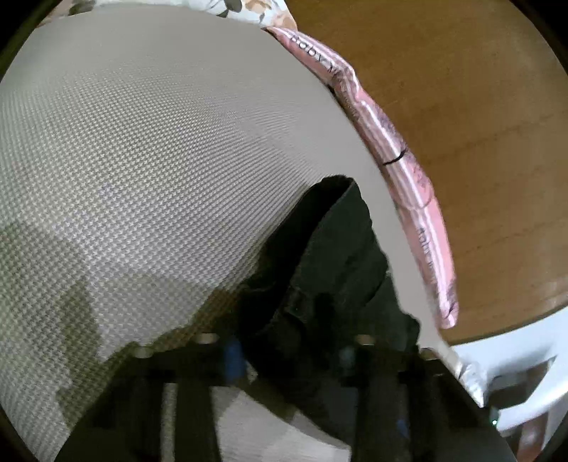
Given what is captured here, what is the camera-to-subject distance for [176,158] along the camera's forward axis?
0.12m

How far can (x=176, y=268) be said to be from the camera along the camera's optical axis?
104 millimetres

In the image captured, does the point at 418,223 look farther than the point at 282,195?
Yes

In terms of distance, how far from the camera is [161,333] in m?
0.09

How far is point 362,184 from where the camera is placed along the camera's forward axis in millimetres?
348

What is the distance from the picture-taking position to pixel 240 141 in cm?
16.4

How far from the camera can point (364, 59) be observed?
45.9 cm

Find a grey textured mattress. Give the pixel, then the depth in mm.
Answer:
(142, 159), 101 mm

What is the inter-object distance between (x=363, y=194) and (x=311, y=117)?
5.80 inches

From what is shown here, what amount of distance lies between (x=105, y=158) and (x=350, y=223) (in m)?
0.16

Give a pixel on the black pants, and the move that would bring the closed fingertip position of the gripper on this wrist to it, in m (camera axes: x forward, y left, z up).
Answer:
(336, 269), offset (-0.002, -0.032, 0.017)

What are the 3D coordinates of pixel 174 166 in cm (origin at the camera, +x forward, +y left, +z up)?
(11.7, 6.7, 4.5)

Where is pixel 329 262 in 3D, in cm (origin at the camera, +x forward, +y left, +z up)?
(12.3, -2.6, -1.3)

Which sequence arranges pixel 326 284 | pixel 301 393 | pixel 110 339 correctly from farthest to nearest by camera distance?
pixel 326 284 → pixel 301 393 → pixel 110 339

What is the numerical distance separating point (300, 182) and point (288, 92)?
0.16 meters

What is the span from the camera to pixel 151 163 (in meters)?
0.10

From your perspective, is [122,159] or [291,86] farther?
[291,86]

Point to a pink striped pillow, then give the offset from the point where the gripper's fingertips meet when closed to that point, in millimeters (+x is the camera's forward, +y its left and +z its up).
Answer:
[401,167], offset (310, -275, 204)

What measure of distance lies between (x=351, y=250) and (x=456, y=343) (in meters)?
1.22

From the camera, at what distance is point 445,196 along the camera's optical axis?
0.57 m
